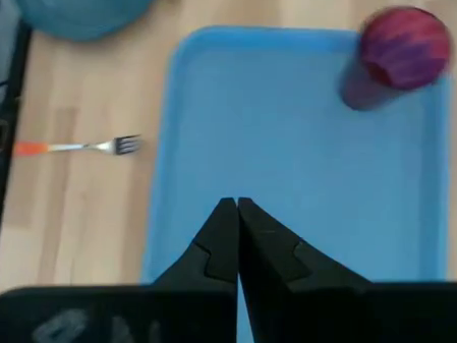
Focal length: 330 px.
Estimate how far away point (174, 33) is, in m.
0.480
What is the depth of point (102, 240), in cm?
44.8
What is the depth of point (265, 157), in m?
0.432
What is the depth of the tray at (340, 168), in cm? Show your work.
Actual size ≈ 36.1 cm
Opposite edges: (158, 153), (448, 158)
Apparent size = √((448 − 158)² + (158 − 153)²) = 290 px
Distance from the camera = focal length × actual size / apparent size = 330 × 36.1 / 290 = 41.1 cm
